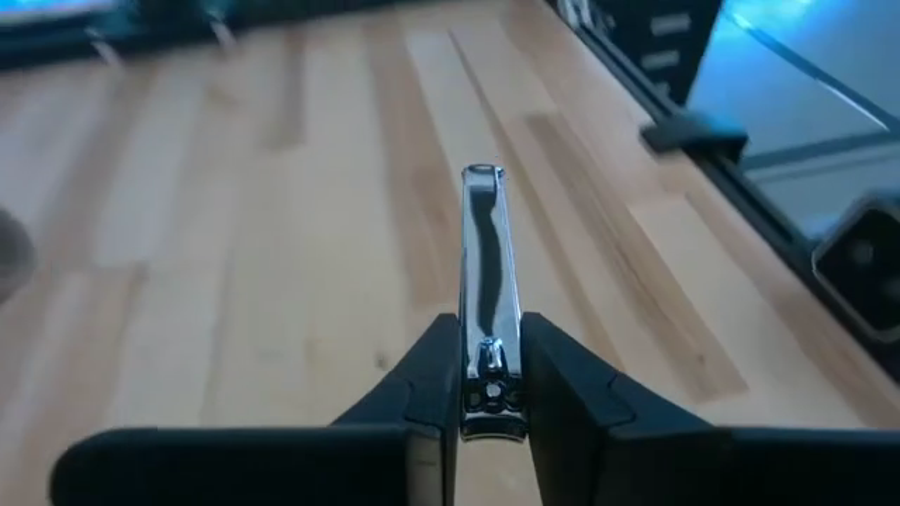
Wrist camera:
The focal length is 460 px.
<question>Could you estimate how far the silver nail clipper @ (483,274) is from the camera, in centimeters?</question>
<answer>11.2 centimeters.</answer>
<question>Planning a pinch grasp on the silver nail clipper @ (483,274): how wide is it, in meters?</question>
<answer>0.014 meters.</answer>
